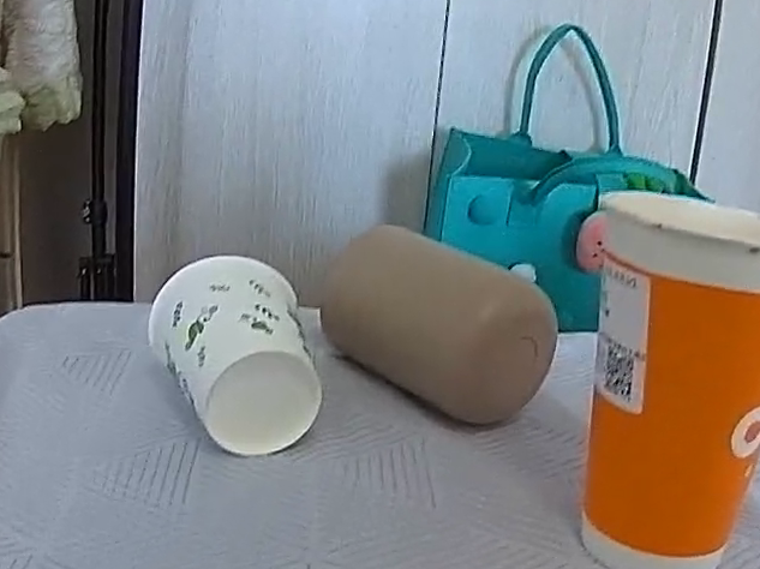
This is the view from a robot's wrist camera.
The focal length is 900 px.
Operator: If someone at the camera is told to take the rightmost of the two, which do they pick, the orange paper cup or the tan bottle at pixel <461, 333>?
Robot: the orange paper cup
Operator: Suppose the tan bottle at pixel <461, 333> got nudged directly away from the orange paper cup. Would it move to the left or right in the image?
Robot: left
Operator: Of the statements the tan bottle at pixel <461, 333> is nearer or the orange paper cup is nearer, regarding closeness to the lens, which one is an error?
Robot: the tan bottle is nearer
